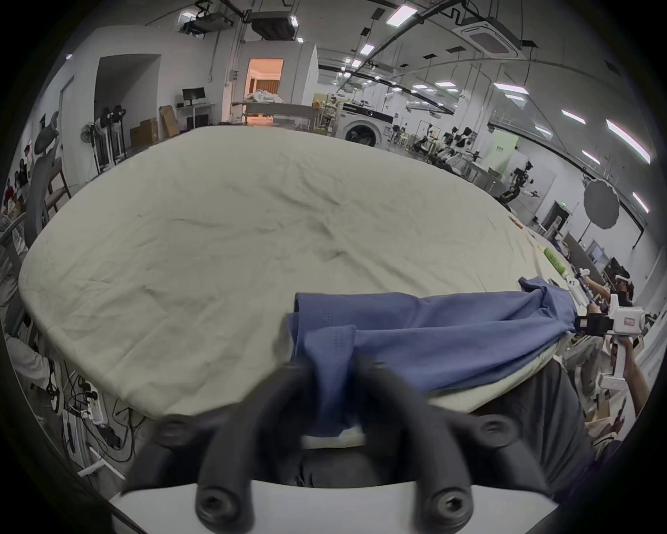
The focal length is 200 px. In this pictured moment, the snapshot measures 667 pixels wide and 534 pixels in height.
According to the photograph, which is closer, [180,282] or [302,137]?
[180,282]

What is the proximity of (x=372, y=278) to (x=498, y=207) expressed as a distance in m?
1.150

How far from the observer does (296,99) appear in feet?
15.560

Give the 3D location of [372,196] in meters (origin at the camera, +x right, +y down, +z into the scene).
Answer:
(0.077, -0.144, 0.378)

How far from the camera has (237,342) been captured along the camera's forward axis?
130mm

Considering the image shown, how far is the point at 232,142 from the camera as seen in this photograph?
1.686 feet

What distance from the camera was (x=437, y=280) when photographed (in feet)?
0.785

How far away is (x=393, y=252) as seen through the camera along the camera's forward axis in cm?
25.7

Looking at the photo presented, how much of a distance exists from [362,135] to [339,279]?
7.461 ft

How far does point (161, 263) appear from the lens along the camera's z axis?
0.498 feet

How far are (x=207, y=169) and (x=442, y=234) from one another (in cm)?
49.2

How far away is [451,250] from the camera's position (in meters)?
0.308

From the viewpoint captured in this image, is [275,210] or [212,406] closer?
[212,406]

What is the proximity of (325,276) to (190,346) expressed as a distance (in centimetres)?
13.9

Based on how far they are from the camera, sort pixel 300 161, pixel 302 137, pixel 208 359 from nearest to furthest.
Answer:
pixel 208 359 < pixel 300 161 < pixel 302 137

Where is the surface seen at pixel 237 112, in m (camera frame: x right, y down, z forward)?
(-3.114, -4.992, 4.543)

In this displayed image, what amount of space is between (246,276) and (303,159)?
411 mm

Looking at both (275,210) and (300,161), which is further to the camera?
(300,161)

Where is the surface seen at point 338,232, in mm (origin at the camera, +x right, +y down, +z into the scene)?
(6, -46, 259)

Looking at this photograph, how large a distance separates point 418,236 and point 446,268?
7.5cm

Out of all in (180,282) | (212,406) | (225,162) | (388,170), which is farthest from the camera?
(388,170)

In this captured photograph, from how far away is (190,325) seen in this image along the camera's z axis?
0.125 metres

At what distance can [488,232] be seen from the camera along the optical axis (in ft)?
1.481
